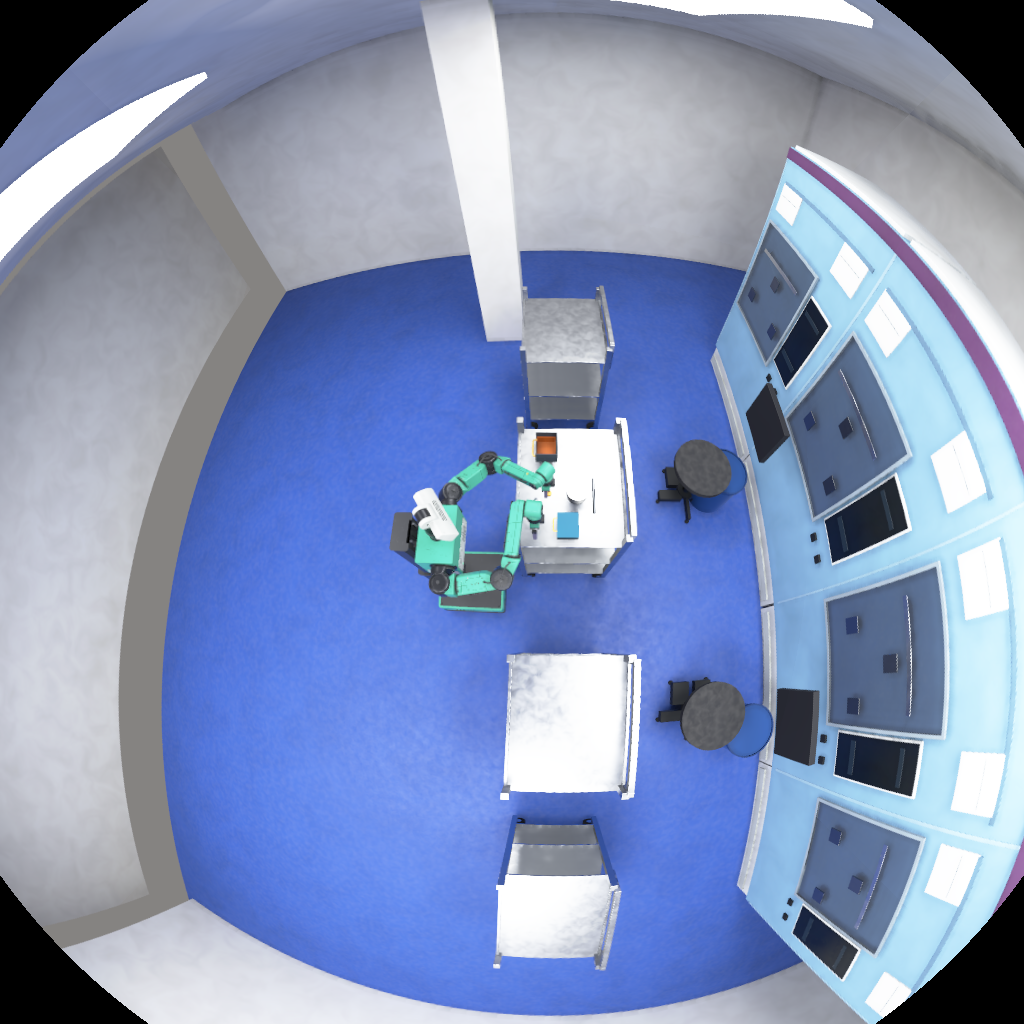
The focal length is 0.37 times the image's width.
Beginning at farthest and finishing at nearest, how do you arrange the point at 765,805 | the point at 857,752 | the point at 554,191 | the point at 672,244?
the point at 672,244 → the point at 554,191 → the point at 765,805 → the point at 857,752

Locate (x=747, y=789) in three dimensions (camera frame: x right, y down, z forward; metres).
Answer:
(1.802, 2.123, 1.943)

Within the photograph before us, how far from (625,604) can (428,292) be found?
405.2 centimetres

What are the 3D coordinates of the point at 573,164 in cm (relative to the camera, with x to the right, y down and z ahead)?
(68.8, -388.9, 293.1)

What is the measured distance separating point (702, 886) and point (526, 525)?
3.25 metres

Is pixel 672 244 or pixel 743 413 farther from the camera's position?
pixel 672 244

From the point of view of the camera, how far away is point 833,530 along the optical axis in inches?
63.44

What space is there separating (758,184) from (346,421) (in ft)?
18.14

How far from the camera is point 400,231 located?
383.1 centimetres

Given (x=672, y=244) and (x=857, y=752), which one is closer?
(x=857, y=752)

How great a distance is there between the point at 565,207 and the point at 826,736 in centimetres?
553.6

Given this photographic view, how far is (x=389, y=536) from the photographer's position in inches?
114.66

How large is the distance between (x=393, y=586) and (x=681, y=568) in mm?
2189

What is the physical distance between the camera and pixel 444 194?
11.013 feet

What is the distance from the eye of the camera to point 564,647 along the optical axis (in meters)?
2.51

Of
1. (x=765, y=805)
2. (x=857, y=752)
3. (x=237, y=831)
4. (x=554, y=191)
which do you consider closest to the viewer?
(x=857, y=752)

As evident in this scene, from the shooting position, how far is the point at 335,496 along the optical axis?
3088 mm

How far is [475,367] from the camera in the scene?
3.45m

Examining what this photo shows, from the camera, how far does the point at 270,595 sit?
2.81 m

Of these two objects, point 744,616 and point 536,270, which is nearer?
point 744,616

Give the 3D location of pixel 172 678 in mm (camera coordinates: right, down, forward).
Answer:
(-3569, 1750, 2558)

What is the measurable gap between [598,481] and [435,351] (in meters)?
2.50

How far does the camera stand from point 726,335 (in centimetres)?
284.4
